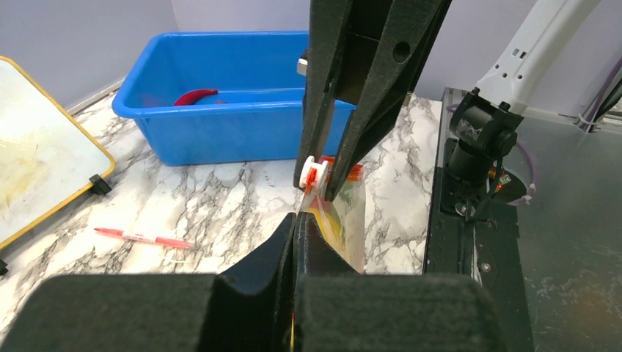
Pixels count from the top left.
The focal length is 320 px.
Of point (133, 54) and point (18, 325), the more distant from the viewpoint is point (133, 54).
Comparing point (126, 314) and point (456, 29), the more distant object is point (456, 29).
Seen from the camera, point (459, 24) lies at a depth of 67.2 cm.
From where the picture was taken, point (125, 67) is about 76.9 cm away.
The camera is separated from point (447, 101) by 72.9 cm.
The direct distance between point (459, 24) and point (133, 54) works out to 76.8 cm.
